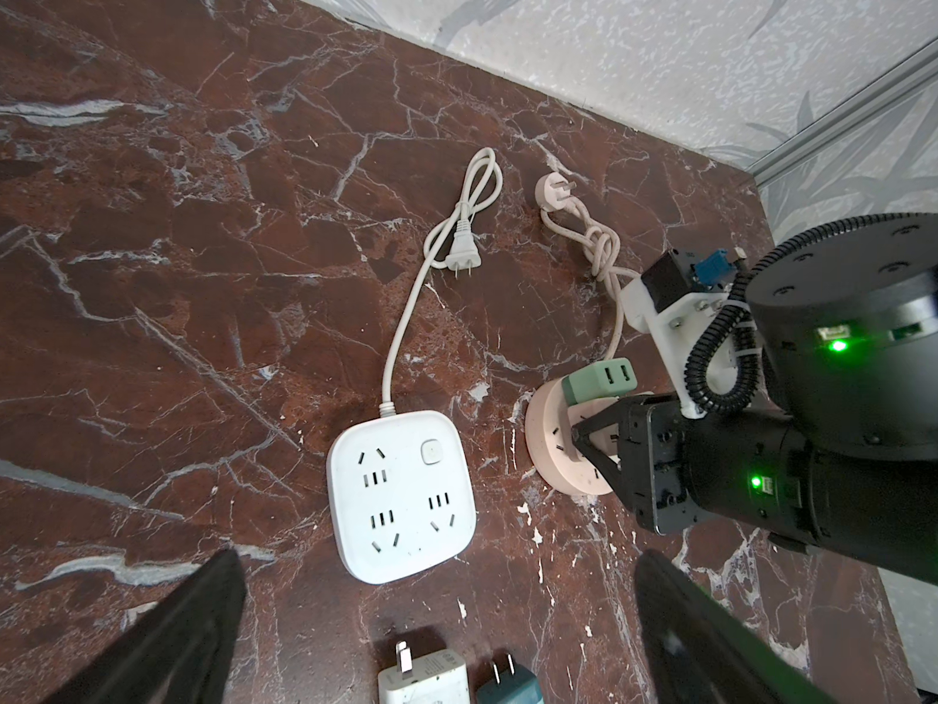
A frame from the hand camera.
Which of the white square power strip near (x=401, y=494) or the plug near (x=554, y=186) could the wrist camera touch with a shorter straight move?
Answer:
the white square power strip
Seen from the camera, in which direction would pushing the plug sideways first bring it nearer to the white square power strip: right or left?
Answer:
left
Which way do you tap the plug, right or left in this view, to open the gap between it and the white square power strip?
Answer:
right
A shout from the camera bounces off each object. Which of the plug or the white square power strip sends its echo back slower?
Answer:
the plug
